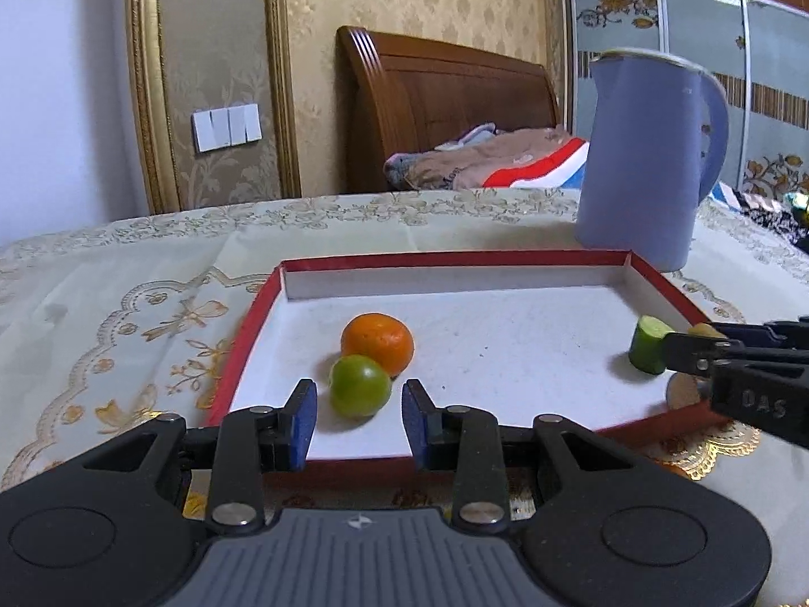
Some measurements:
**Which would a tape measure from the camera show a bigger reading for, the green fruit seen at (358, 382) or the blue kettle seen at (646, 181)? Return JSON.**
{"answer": "the blue kettle"}

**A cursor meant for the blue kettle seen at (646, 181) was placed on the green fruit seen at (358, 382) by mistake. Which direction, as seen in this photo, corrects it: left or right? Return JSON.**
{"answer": "right"}

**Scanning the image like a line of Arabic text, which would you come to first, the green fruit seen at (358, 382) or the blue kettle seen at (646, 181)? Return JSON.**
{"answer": "the blue kettle"}

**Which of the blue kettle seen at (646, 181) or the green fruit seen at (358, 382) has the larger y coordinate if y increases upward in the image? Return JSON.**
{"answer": "the blue kettle"}

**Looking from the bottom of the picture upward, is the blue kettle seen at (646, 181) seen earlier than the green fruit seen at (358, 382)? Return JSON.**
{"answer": "no"}

